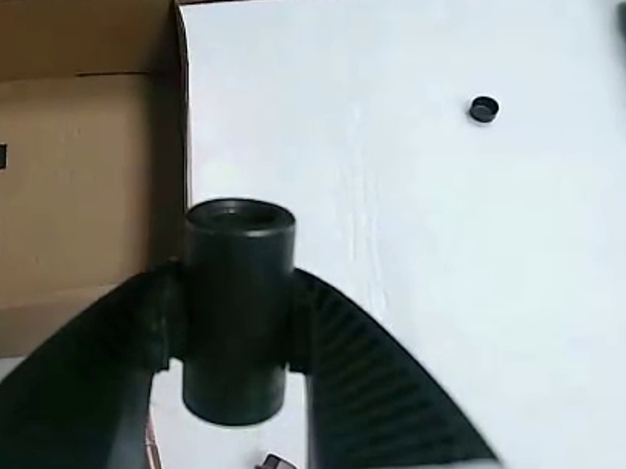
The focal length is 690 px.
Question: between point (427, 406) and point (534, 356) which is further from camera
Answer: Point (534, 356) is the more distant one.

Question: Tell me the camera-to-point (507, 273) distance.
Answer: Somewhere near 36.7 cm.

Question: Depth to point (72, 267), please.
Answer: Approximately 35.3 cm.

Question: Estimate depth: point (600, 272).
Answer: Its depth is about 37.0 cm.

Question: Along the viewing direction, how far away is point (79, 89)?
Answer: It's roughly 40.6 cm from the lens.

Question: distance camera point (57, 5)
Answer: Close to 36.2 cm.

